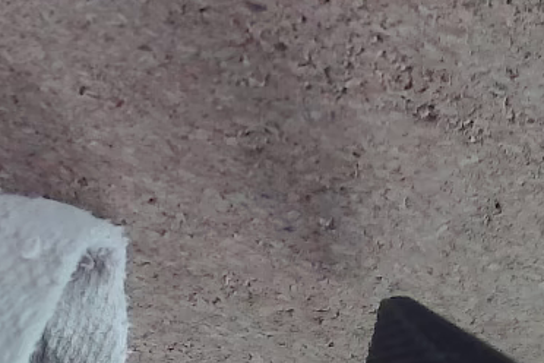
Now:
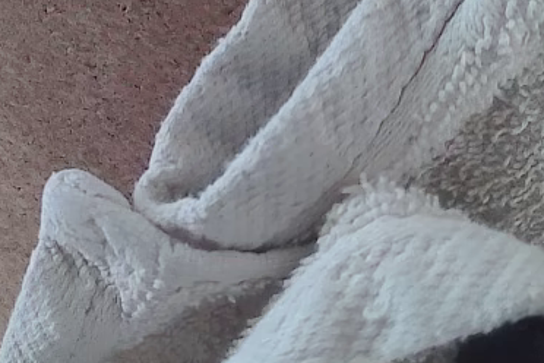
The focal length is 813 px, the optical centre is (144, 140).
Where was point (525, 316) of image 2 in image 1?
on the gripper
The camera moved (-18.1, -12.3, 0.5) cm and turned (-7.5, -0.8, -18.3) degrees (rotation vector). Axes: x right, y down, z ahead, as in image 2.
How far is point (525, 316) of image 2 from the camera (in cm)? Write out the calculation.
Same point in image 1: it moves with the camera, so can't triangulate
Depth by eye ≈ 8.0 cm
